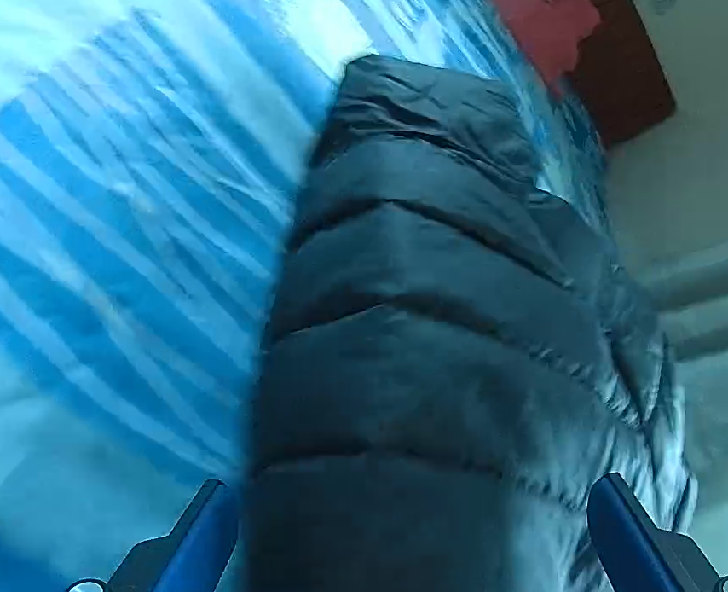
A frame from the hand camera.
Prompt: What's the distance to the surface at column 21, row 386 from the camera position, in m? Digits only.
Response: 0.111

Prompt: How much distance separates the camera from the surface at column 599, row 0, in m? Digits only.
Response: 1.385

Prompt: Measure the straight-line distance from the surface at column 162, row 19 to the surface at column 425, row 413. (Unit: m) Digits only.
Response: 0.193

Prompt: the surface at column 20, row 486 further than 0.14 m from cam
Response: nope

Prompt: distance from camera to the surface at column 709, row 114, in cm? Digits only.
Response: 150.1

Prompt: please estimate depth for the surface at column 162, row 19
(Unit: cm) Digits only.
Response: 19.1

